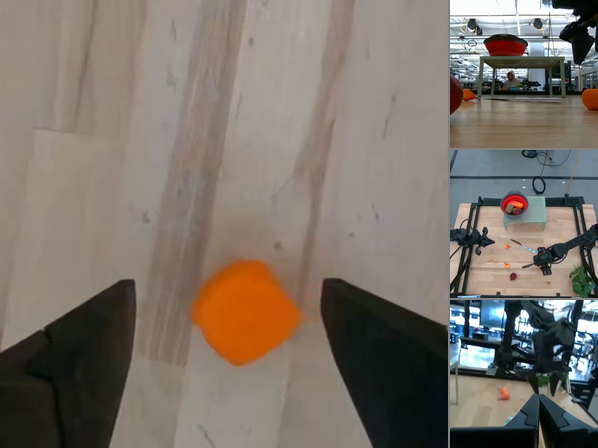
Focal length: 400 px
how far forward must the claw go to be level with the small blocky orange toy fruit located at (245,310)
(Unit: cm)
3.7
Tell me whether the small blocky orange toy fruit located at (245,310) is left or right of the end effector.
right
